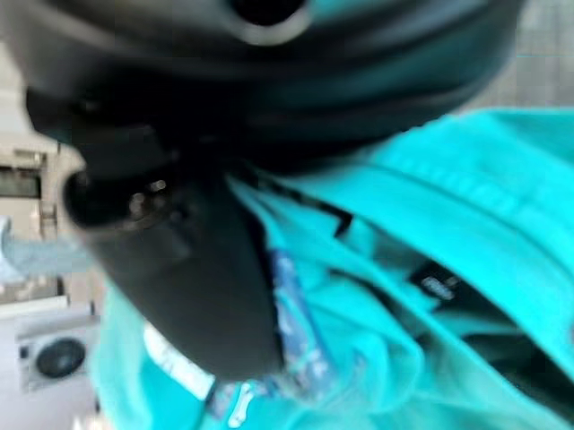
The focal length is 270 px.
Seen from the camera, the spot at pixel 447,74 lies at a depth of 6.3 centimeters.
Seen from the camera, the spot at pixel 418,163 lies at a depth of 8.6 centimeters.
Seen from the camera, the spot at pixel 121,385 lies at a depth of 10.9 centimeters.
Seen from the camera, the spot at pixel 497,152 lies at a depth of 9.2 centimeters.
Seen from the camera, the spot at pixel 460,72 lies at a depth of 6.3 centimeters.
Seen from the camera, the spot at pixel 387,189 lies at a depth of 8.3 centimeters.
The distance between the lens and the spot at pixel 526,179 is 8.8 centimeters.
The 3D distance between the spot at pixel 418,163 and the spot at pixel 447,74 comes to 2.8 centimeters.
